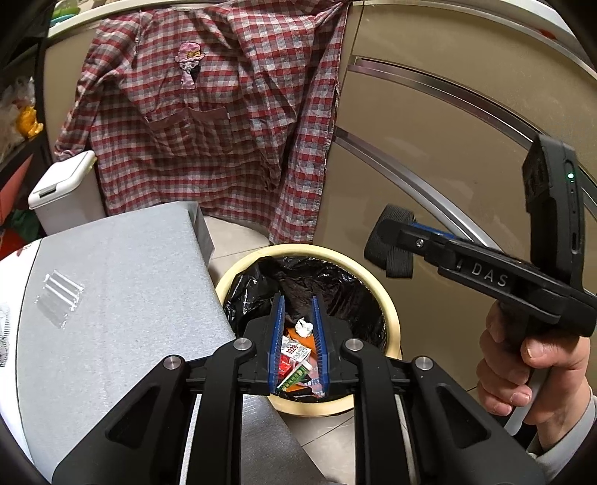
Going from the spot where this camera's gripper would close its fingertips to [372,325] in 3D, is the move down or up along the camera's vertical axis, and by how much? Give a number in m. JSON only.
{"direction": "down", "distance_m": 0.103}

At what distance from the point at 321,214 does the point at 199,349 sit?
1.471 ft

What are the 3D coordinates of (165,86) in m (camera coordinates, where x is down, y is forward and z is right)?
(-0.465, 0.477, -0.398)

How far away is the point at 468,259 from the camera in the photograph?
9.0 centimetres

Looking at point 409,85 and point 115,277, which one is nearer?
point 115,277

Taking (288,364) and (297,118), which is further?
(297,118)

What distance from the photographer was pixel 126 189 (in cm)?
60.2

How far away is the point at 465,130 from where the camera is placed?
23.2 cm

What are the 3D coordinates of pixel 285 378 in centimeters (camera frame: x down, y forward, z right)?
(25.7, 38.2, -2.5)

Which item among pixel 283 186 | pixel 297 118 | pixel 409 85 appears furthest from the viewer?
pixel 283 186

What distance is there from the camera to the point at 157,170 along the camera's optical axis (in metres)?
0.660

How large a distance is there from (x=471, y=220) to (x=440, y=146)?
12.1cm

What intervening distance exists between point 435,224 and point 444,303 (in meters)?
0.138

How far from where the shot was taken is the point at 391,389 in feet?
0.179

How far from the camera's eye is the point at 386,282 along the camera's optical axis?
44.8 centimetres

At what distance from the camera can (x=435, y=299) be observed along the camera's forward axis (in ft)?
1.128

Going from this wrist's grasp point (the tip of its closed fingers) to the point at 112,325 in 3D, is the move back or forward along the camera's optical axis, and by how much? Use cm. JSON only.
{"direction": "forward", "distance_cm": 6.7}

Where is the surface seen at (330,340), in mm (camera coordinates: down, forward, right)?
(37, 82, 12)

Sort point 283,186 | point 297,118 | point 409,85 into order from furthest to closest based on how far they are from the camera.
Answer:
point 283,186 → point 297,118 → point 409,85

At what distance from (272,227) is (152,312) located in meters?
0.487

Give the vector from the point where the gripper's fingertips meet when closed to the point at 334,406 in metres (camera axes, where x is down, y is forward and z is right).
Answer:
(0.155, 0.086, 0.041)

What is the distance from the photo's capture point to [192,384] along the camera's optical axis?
0.203ft

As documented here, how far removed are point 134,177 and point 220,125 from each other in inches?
14.61

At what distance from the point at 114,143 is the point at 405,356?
1.005m

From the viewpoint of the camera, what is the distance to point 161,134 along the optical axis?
54.8 centimetres

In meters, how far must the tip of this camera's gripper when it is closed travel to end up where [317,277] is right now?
0.294
